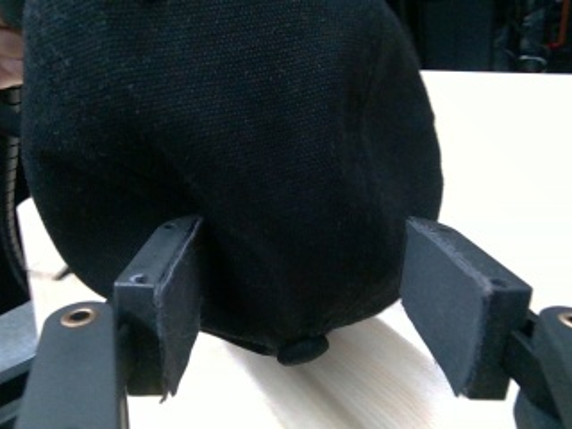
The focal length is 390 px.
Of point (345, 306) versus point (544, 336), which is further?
point (345, 306)

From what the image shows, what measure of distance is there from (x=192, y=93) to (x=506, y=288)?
8.3 cm

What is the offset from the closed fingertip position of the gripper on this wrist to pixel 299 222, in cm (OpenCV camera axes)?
(0.2, -0.4, 0.5)

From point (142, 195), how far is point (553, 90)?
1.568 ft

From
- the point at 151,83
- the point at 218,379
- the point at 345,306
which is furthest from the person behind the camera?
the point at 218,379

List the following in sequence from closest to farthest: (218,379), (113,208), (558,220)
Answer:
(113,208)
(218,379)
(558,220)

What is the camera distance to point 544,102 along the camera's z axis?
416 millimetres

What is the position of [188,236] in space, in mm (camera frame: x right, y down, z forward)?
(-22, 5, 86)

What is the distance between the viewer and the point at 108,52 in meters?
0.095

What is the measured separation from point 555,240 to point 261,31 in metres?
0.242

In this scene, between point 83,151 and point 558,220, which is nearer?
point 83,151

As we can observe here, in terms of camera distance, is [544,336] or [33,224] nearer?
[544,336]

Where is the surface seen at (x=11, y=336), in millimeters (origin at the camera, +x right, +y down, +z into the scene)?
(-986, 440, 1331)

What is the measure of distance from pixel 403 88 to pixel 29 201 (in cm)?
61.3

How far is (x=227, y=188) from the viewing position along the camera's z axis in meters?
0.110

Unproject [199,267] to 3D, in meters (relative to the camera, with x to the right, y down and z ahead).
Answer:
(-0.021, 0.012, 0.091)

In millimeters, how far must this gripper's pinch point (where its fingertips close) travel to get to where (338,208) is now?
18

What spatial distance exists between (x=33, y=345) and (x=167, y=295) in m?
1.531

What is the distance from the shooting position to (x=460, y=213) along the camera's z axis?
29.9 centimetres

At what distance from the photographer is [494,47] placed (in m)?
1.336

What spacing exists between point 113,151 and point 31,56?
3.3 centimetres

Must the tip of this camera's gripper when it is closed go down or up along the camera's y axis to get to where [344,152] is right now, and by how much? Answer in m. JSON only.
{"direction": "up", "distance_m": 0.025}

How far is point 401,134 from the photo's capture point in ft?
0.460

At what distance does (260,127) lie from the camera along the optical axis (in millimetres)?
105

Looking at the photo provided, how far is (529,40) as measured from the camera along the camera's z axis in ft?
5.008

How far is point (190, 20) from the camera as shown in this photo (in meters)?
0.096

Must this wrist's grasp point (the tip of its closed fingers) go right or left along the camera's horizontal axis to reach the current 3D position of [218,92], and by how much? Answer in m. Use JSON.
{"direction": "left", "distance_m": 0.020}
